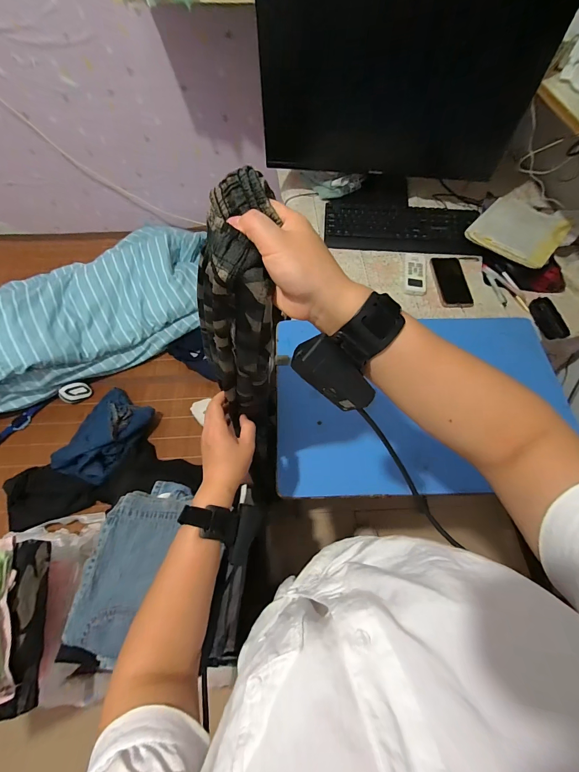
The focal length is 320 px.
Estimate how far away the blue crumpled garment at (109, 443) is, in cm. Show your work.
Opposite edges: (127, 394), (57, 472)
True size parallel to the image plane: about 30.1 cm
Size in the image = sqrt((127 - 57)^2 + (472 - 394)^2) = 105 px
Depth = focal length * true size / size in the image = 320 * 30.1 / 105 = 91.7 cm
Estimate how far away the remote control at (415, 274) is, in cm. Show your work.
Opposite edges: (415, 254), (415, 294)
True size parallel to the image plane: about 10.7 cm
Size in the image = 294 - 254 = 40 px
Depth = focal length * true size / size in the image = 320 * 10.7 / 40 = 85.6 cm
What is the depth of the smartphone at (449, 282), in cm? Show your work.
Opposite edges: (444, 257), (460, 307)
True size parallel to the image plane: about 13.7 cm
Size in the image = sqrt((460 - 444)^2 + (307 - 257)^2) = 52 px
Depth = focal length * true size / size in the image = 320 * 13.7 / 52 = 84.3 cm
